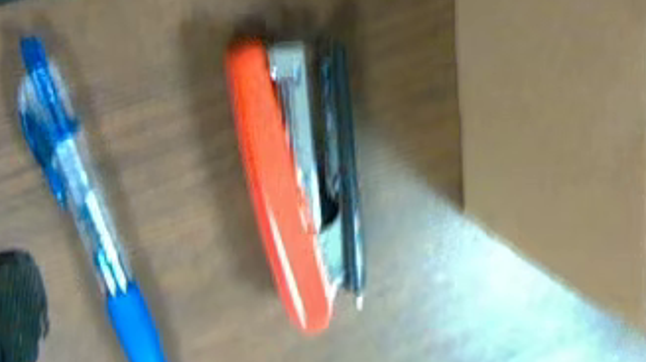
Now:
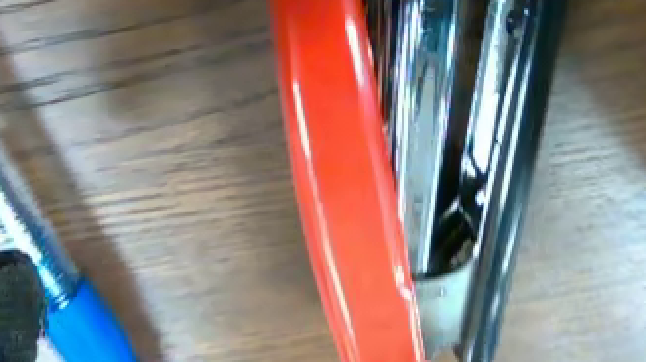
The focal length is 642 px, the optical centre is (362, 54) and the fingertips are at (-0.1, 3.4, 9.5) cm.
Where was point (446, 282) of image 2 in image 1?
[329, 229]
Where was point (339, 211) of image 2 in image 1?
[272, 184]
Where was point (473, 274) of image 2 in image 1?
[341, 223]
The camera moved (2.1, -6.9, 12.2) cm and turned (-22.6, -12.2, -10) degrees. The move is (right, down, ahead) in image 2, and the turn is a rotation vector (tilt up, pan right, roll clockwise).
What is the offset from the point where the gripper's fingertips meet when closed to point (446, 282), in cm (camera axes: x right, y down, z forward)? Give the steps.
In image 1: (329, 229)
Lens distortion: small
Without the rotation = (329, 229) rotated by (22.6, 12.2, 10) degrees = (459, -24)
Shift in y = -24 - 282 = -306 px
Pixels from centre = -24 - 54 = -78 px
Depth = (focal length * move down - pixels from centre * move ahead) / shift = (642 * (-6.9) - (-78) * 12.2) / (-306) = (-4429.8 - (-951.6)) / (-306) = -3478.2 / (-306) = 11.4 cm
Right of the camera = (x - centre x) * depth / focal length = (446 - 362) * 11.4 / 642 = 1.5 cm
Down from the camera = (y - centre y) * depth / focal length = (282 - 54) * 11.4 / 642 = 4.0 cm
Offset = (right, down, depth) - fingertips = (1.5, 4.0, 11.4) - (-0.1, 3.4, 9.5) = (1.6, 0.6, 1.9) cm
Is that point where the fingertips would close? maybe
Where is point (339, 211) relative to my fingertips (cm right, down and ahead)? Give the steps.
In image 1: (272, 184)
Lens distortion: small
Without the rotation = (272, 184) rotated by (22.6, 12.2, 10) degrees = (412, -78)
Shift in y = -78 - 211 = -289 px
Pixels from centre = -78 - 54 = -132 px
Depth = (focal length * move down - pixels from centre * move ahead) / shift = (642 * (-6.9) - (-132) * 12.2) / (-289) = (-4429.8 - (-1610.4)) / (-289) = -2819.4 / (-289) = 9.8 cm
Right of the camera = (x - centre x) * depth / focal length = (339 - 362) * 9.8 / 642 = -0.4 cm
Down from the camera = (y - centre y) * depth / focal length = (211 - 54) * 9.8 / 642 = 2.4 cm
Offset = (right, down, depth) - fingertips = (-0.4, 2.4, 9.8) - (-0.1, 3.4, 9.5) = (-0.3, -1.0, 0.3) cm
Is that point where the fingertips would close? maybe
